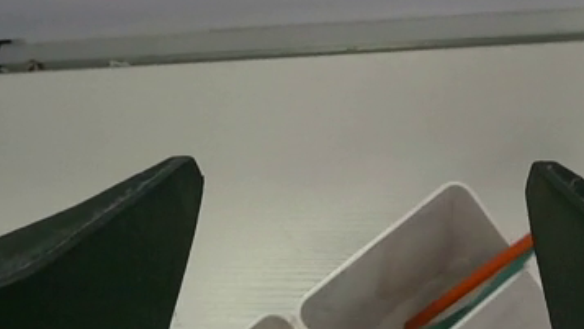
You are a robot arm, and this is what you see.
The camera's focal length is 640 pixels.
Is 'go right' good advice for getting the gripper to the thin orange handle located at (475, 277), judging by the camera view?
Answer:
Yes.
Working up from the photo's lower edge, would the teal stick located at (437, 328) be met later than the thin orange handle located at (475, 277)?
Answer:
No.
